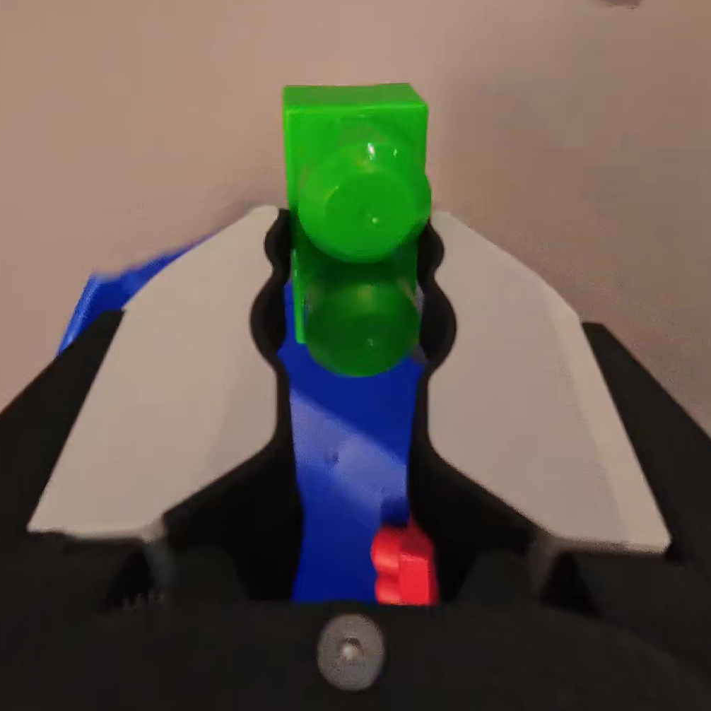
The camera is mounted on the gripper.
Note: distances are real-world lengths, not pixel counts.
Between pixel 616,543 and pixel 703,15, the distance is 26 cm.
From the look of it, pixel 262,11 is 26 cm from the camera.
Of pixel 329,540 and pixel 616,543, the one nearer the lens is pixel 616,543.
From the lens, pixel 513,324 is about 9 cm away.
